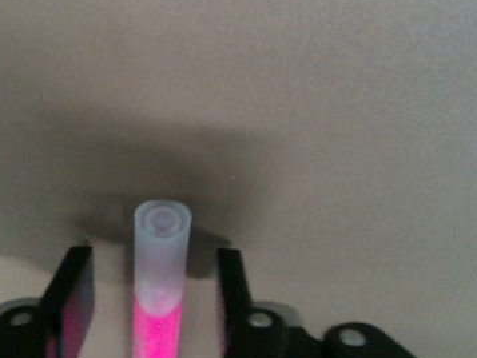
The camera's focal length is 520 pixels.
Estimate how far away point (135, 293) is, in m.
0.161
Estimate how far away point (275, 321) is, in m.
0.117
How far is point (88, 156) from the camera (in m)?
0.138
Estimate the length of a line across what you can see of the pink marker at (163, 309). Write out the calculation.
True size ≈ 1.5 cm
Endpoints: (133, 309), (180, 310)
Size in the image = √((180 - 133)² + (310 - 309)²) = 47 px
